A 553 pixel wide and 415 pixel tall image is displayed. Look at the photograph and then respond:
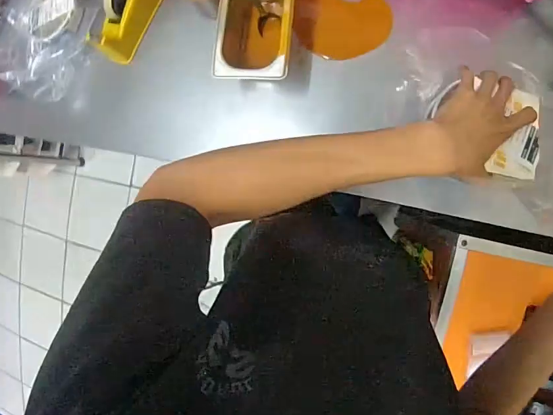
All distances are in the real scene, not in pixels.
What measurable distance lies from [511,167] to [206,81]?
0.49 meters

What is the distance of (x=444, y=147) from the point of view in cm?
34.2

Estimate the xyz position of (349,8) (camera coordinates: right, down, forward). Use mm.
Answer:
(122, -335, 618)

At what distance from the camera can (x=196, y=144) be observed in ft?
2.12

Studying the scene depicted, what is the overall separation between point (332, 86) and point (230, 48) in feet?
0.57

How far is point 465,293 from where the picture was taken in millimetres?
605

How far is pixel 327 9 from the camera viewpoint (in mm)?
625

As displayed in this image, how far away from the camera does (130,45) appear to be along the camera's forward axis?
2.119 feet

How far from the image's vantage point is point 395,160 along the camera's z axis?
0.34m

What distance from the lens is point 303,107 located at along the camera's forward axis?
0.62 m

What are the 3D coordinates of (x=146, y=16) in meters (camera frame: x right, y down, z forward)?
(-0.231, -0.338, 0.636)

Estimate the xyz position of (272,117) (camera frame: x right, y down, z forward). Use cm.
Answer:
(-0.6, -14.0, 62.4)

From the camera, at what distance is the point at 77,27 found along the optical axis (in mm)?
673

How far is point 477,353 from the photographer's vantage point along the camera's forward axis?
1.881 ft

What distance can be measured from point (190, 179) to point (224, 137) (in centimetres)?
31.2
